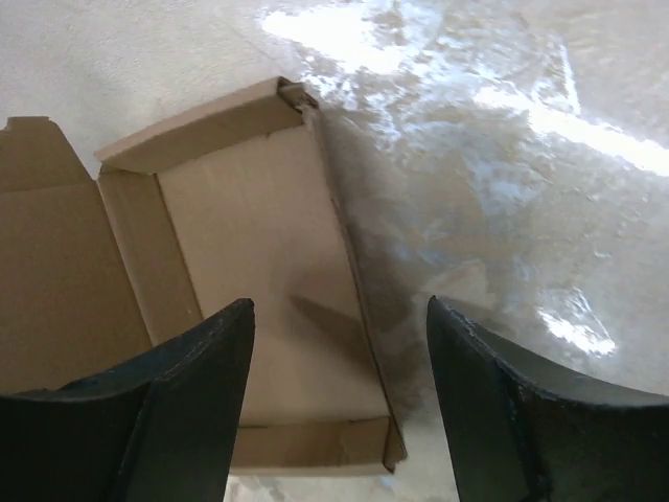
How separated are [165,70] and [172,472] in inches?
5.75

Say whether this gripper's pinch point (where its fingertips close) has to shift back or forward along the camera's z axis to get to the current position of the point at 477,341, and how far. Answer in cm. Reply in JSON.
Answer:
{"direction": "back", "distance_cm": 4.9}

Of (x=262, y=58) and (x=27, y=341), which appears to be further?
(x=262, y=58)

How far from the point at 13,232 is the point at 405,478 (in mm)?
172

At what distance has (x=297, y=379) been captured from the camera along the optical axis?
0.586 feet

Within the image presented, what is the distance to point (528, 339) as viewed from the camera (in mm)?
145

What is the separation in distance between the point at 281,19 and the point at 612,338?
0.157 meters

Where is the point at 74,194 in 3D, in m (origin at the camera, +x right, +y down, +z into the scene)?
(-0.095, -0.022, 0.144)

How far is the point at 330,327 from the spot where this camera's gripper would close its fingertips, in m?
0.021

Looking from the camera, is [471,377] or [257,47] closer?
[471,377]

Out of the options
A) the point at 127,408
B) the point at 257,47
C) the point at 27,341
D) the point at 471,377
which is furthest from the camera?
the point at 257,47

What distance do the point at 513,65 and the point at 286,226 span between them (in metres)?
0.095

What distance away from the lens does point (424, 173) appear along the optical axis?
141 millimetres

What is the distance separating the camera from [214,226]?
17.2cm

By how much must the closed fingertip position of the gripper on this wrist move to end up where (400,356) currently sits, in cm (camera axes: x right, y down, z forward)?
(2.4, 2.1, 1.2)

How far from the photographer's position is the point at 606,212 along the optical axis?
0.128m

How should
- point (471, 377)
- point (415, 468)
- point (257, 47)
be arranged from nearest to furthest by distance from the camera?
1. point (471, 377)
2. point (257, 47)
3. point (415, 468)

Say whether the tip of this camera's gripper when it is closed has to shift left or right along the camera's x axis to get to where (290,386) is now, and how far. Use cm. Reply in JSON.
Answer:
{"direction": "left", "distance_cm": 2.2}

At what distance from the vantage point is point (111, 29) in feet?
0.536

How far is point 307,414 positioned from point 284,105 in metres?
0.129

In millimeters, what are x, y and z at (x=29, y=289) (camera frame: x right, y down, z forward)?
(-98, 10, 127)

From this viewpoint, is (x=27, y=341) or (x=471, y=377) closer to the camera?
(x=471, y=377)

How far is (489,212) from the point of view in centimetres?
13.8

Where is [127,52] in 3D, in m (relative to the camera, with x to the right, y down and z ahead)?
(-0.087, -0.082, 0.164)

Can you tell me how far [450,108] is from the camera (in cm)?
13.4

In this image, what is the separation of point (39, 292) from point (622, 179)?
0.185 m

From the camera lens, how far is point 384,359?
164mm
